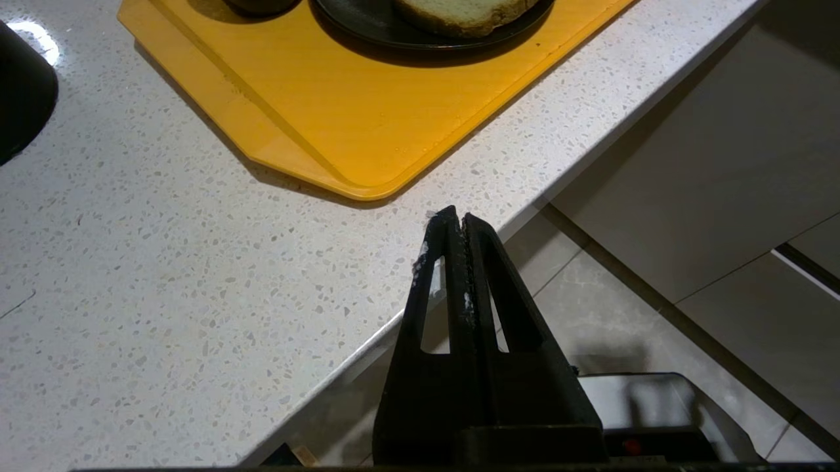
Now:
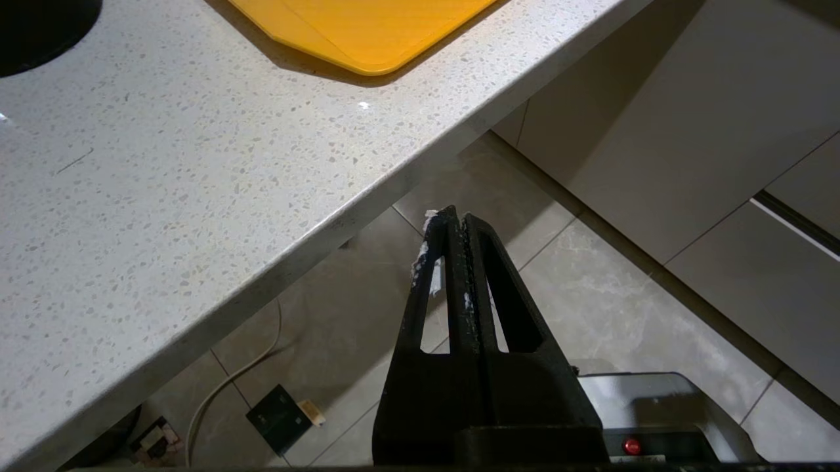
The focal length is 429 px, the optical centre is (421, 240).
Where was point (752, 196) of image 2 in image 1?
[773, 248]
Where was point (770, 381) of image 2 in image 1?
[786, 427]
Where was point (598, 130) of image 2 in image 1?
[608, 168]
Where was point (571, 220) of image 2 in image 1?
[577, 252]
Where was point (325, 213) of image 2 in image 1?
[311, 385]
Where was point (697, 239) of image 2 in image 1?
[712, 283]
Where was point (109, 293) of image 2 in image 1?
out of view
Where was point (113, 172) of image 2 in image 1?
[58, 325]
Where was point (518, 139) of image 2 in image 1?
hidden
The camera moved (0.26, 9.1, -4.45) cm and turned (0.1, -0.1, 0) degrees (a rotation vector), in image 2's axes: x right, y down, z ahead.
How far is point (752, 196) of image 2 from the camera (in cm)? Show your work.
Match in image 1: (773, 248)
Lens distortion: small
Without the rotation = (773, 248) rotated by (-0.1, 0.1, 0) degrees = (774, 249)
Disparity in y = 249 - 196 = 53 px
Pixels from centre = 249 - 240 = 9 px
Depth = (focal length * move down - pixels from centre * move ahead) / disparity = (429 * 9.1 - 9 * (-4.45)) / 53 = (3903.9 - (-40.05)) / 53 = 3943.95 / 53 = 74.4 cm
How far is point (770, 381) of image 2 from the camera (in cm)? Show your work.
Match in image 1: (786, 427)
Lens distortion: small
Without the rotation = (786, 427) rotated by (-0.1, 0.1, 0) degrees = (788, 428)
Disparity in y = 428 - 381 = 47 px
Pixels from centre = 428 - 240 = 188 px
Depth = (focal length * move down - pixels from centre * move ahead) / disparity = (429 * 9.1 - 188 * (-4.45)) / 47 = (3903.9 - (-836.6)) / 47 = 4740.5 / 47 = 100.9 cm
